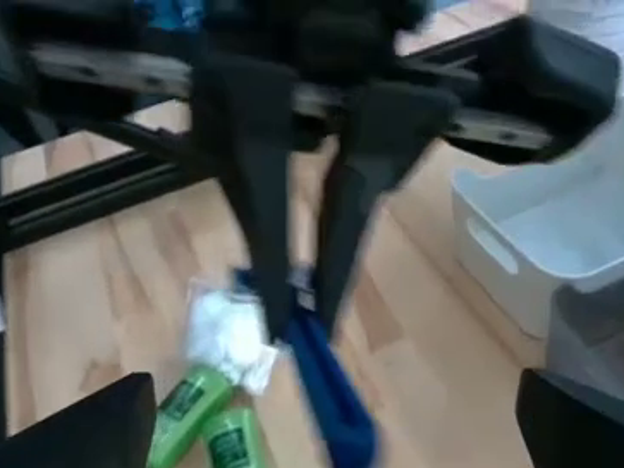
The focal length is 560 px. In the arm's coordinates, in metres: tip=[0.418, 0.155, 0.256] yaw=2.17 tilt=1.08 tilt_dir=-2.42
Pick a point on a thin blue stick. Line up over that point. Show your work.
Thin blue stick: at (325, 396)
Spot straight below the gripper: (350, 402)
Offset right in the image ~ -0.005 m
Offset up in the image ~ 0.000 m
Image right, in the arm's axes = (cos(yaw), sin(yaw)) = (cos(2.17), sin(2.17)) = (-0.564, 0.826)
Image up, in the arm's axes = (-sin(yaw), cos(yaw)) = (-0.826, -0.564)
Move = offset right * image right + offset up * image up = -0.005 * (-0.564, 0.826) + 0.000 * (-0.826, -0.564) = (0.003, -0.004) m
New position = tip + move = (0.418, 0.155) + (0.003, -0.004) = (0.421, 0.151) m
Distance to move = sqrt(0.003**2 + (-0.004)**2) = 0.005 m
Lined up already (within 0.02 m)? 0.005 < 0.02, so yes
